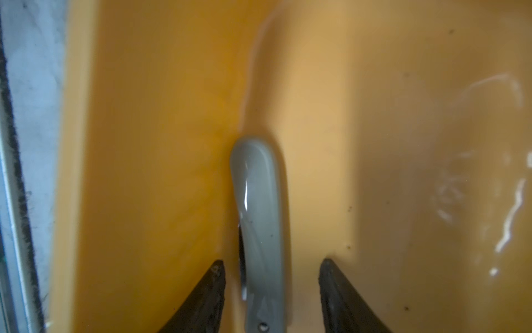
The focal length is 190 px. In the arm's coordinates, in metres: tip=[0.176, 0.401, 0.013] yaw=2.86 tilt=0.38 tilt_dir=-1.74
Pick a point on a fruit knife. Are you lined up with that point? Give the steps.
Fruit knife: at (257, 207)
Spot straight below the gripper: (268, 271)
Error right in the picture ≈ -0.005 m
Error up in the picture ≈ 0.032 m
Picture right, in the arm's axes = (cos(yaw), sin(yaw)) = (cos(2.86), sin(2.86)) = (-0.961, 0.278)
Picture up, in the arm's axes = (-sin(yaw), cos(yaw)) = (-0.278, -0.961)
Move = error right × picture right + error up × picture up = -0.005 × (-0.961, 0.278) + 0.032 × (-0.278, -0.961) = (-0.004, -0.032) m
Goal = tip + move = (0.176, 0.401) + (-0.004, -0.032) = (0.172, 0.369) m
Distance to move = √((-0.004)² + (-0.032)²) = 0.032 m
Lined up (within 0.02 m)? 0.032 ≥ 0.02, so no
